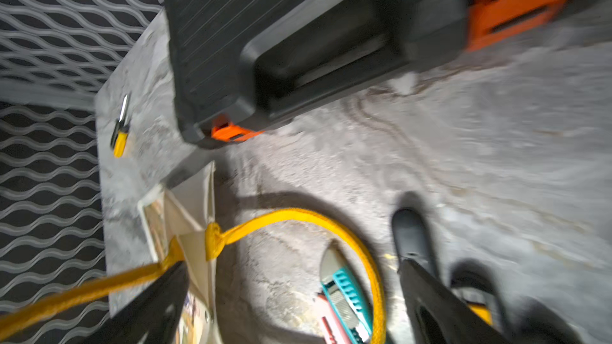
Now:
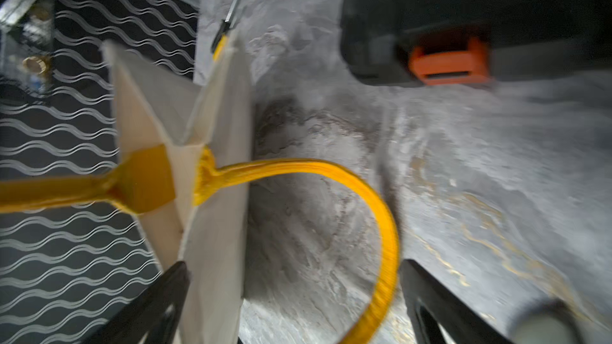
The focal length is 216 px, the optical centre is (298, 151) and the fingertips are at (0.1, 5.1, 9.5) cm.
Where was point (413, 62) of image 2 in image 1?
[214, 135]
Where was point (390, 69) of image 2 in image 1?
[208, 140]
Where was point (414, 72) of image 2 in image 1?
[221, 139]
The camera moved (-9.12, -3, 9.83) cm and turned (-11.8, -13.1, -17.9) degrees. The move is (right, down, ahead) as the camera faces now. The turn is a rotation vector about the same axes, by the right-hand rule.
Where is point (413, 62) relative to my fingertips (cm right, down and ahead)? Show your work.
Same point in image 1: (214, 135)
Lens distortion: small
Corrected for the turn = (214, 135) rotated by (11.8, 13.1, 17.9) degrees = (280, 74)
Shift in x = 280 - 413 = -133 px
Pixels from centre = 280 - 298 = -18 px
Depth = (focal length * move right - pixels from centre * move ahead) / shift = (216 * (-9.12) - (-18) * 9.83) / (-133) = (-1969.92 - (-176.94)) / (-133) = -1792.98 / (-133) = 13.5 cm
Right of the camera ≈ 7.2 cm
Down from the camera ≈ -5.2 cm
Offset = (right, down, depth) - fingertips = (7.2, -5.2, 13.5) - (0.1, 5.1, 9.5) = (7.1, -10.3, 4.0) cm
Between the fingers? no
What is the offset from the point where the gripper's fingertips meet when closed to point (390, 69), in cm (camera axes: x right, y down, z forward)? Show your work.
Same point in image 1: (208, 140)
Lens distortion: small
Corrected for the turn = (208, 140) rotated by (11.8, 13.1, 17.9) degrees = (273, 77)
Shift in x = 273 - 390 = -117 px
Pixels from centre = 273 - 298 = -25 px
Depth = (focal length * move right - pixels from centre * move ahead) / shift = (216 * (-9.12) - (-25) * 9.83) / (-117) = (-1969.92 - (-245.75)) / (-117) = -1724.17 / (-117) = 14.7 cm
Right of the camera ≈ 6.3 cm
Down from the camera ≈ -5.2 cm
Offset = (right, down, depth) - fingertips = (6.3, -5.2, 14.7) - (0.1, 5.1, 9.5) = (6.2, -10.3, 5.2) cm
Between the fingers? no
